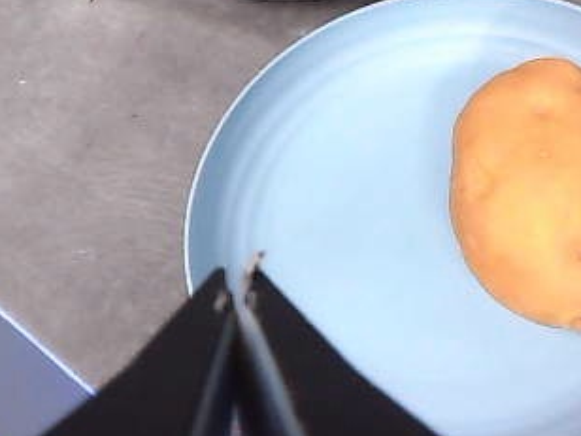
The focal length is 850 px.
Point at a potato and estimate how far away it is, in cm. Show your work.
Pixel: (547, 176)
Endpoints: (547, 59), (547, 323)
Size in the image = 323 - 59 = 264 px
True size ≈ 9.0 cm
Distance = focal length × true size / size in the image = 850 × 9.0 / 264 = 29.0 cm
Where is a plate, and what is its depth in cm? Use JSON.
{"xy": [321, 176], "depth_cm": 35.9}
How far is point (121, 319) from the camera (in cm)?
36.1
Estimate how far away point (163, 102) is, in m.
0.413
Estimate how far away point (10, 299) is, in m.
0.385
